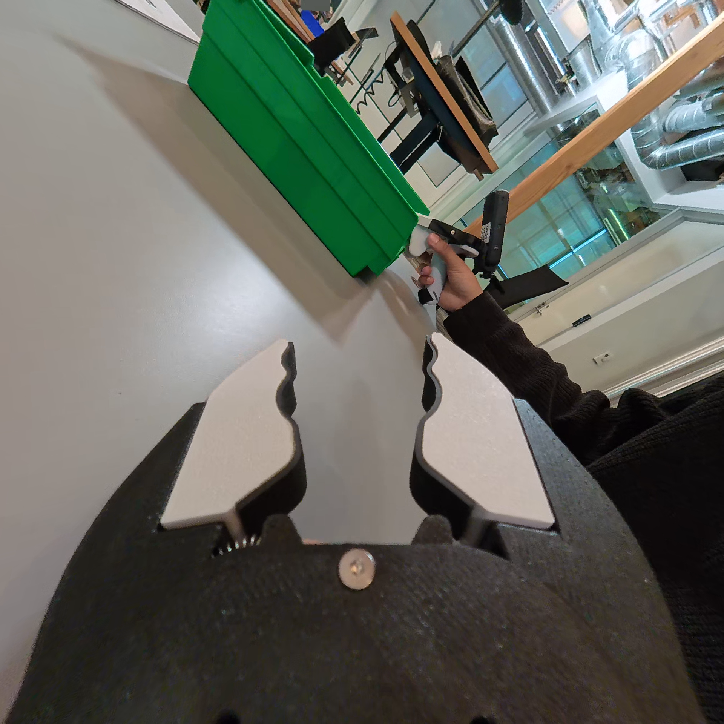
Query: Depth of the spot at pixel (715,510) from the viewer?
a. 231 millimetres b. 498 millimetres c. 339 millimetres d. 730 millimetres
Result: a
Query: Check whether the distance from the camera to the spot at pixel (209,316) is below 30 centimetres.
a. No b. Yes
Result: b
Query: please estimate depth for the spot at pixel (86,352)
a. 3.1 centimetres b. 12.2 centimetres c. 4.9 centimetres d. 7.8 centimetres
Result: b
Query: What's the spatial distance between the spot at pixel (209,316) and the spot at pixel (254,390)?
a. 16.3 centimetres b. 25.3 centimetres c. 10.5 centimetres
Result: c
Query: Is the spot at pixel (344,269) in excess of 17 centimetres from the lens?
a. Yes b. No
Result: a
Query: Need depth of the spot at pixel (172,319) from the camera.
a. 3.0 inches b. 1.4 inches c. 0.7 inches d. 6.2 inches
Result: d
